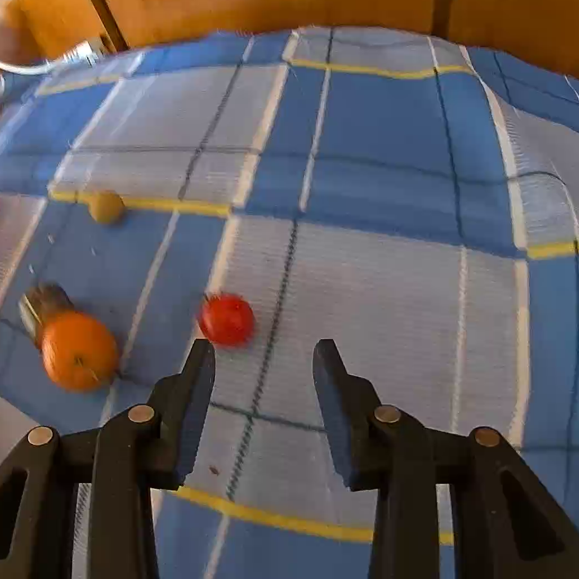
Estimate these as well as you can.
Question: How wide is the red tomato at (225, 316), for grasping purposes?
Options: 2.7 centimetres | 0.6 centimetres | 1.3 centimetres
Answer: 2.7 centimetres

